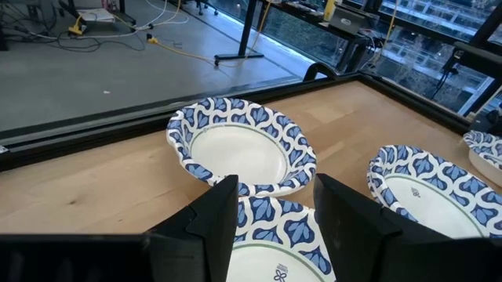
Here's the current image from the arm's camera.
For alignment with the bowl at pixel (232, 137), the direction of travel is left.
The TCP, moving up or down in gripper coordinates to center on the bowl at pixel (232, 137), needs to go 2.4 inches down.
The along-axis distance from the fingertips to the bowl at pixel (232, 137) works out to 9.8 inches.
